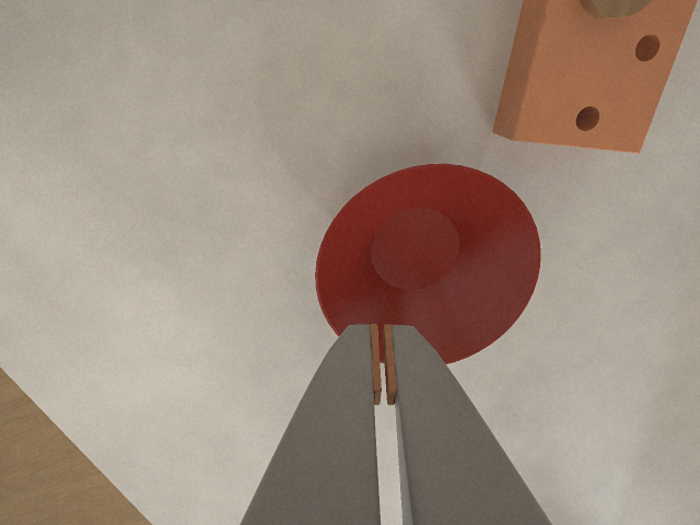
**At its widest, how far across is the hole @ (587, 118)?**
0.9 cm

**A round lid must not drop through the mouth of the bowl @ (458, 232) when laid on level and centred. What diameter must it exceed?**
8.7 cm

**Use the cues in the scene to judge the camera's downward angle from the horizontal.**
65 deg

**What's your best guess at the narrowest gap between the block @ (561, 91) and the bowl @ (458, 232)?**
1.8 cm

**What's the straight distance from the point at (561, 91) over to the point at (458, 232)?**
6.6 cm

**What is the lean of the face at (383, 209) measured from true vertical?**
43 deg

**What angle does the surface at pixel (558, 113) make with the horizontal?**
0 deg

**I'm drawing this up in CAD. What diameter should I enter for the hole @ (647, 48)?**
0.8 cm

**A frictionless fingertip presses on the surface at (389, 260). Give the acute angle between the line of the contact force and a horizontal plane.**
90 deg

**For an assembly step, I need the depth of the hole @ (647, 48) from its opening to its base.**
0.7 cm

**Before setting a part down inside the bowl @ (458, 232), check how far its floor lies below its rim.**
2.6 cm

